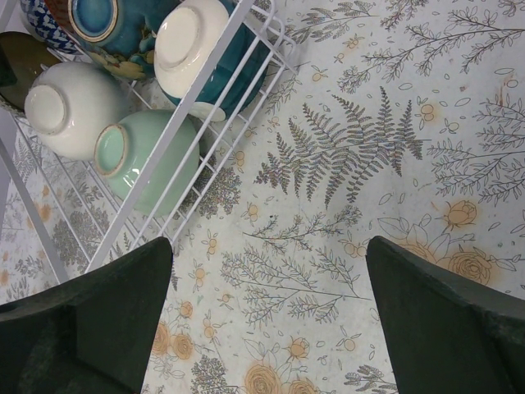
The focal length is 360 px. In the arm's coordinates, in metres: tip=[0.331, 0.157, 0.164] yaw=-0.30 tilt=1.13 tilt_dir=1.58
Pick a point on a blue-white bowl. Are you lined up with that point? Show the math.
Blue-white bowl: pixel (43, 20)
Spot straight below the gripper: (381, 250)
Error right in the image ≈ -0.346 m
Error up in the image ≈ 0.273 m
Image right, in the arm's axes = (cos(yaw), sin(yaw)) = (cos(-0.30), sin(-0.30)) = (0.955, -0.296)
Image up, in the arm's axes = (-sin(yaw), cos(yaw)) = (0.296, 0.955)
Move = error right × image right + error up × image up = -0.346 × (0.955, -0.296) + 0.273 × (0.296, 0.955) = (-0.250, 0.363) m
Goal = tip + move = (0.331, 0.157) + (-0.250, 0.363) = (0.081, 0.520) m
Distance to move = √((-0.250)² + 0.363²) = 0.441 m
Lined up (within 0.02 m)? 0.441 ≥ 0.02, so no
